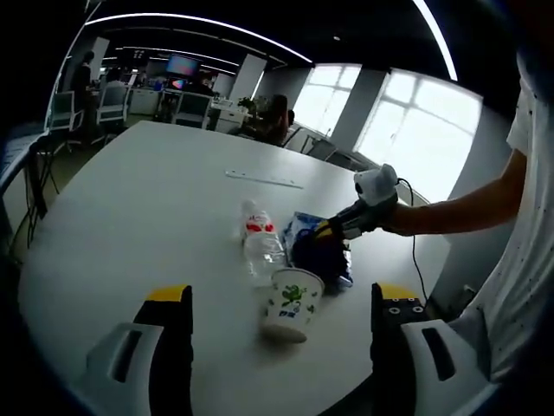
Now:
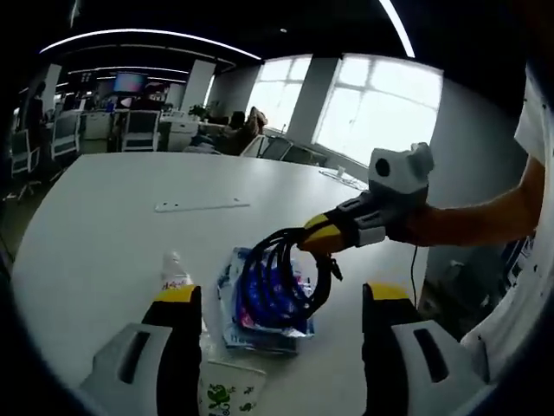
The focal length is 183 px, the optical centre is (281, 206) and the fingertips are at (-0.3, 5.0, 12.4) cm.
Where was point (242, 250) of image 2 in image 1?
[301, 214]
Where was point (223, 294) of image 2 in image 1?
[287, 239]
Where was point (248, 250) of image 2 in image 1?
[305, 215]
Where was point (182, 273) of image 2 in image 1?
[263, 213]
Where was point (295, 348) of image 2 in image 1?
[338, 288]
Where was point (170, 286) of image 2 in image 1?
[256, 219]
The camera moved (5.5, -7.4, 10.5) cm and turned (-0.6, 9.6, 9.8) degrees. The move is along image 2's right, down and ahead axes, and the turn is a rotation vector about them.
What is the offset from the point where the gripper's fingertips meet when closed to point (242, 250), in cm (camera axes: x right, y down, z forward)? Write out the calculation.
In image 1: (301, 214)
Lens distortion: small
With the camera's turn undone = (301, 214) rotated by (0.6, -9.6, -9.8) degrees = (271, 211)
Parallax in y = 211 - 250 = -39 px
Pixels from centre = 211 - 206 = 5 px
Depth = (focal length · move down - pixels from centre · move ahead) / parallax = (183 · (-7.4) - 5 · 10.5) / (-39) = (-1354.2 - 52.5) / (-39) = -1406.7 / (-39) = 36.1 cm
Right of the camera ≈ -8.0 cm
Down from the camera ≈ 8.9 cm
From the fingertips = (right, down, depth) - fingertips = (-8.0, 8.9, 36.1) - (-0.3, 5.0, 12.4) = (-7.7, 3.9, 23.7) cm
Between the fingers? no
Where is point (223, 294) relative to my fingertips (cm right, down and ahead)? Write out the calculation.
In image 1: (287, 239)
Lens distortion: too large to triangulate
Depth ≈ 25.4 cm
Right of the camera ≈ -9.2 cm
Down from the camera ≈ 13.8 cm
From the fingertips = (right, down, depth) - fingertips = (-9.2, 13.8, 25.4) - (-0.3, 5.0, 12.4) = (-8.9, 8.8, 13.0) cm
Between the fingers? no
